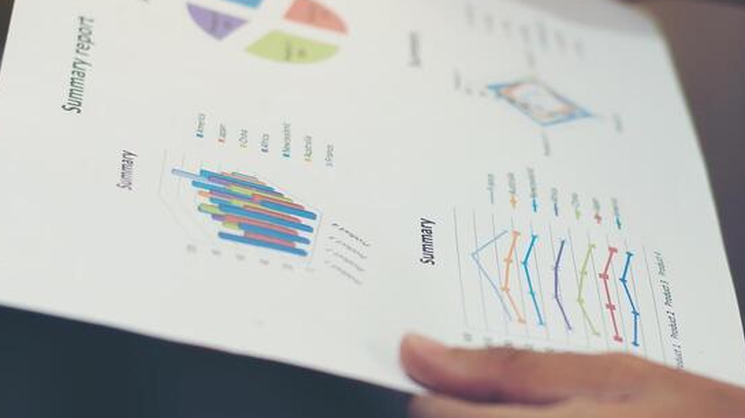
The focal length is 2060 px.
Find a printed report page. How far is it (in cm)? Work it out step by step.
Position in the image: (330, 129)
Endpoints: (17, 26), (727, 268)
Apparent size = √((727 - 17)² + (268 - 26)²) = 750 px
Actual size ≈ 27.0 cm
Depth = focal length × actual size / apparent size = 2060 × 27.0 / 750 = 74.2 cm
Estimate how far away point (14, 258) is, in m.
0.637
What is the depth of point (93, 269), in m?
0.648
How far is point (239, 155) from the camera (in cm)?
71.3
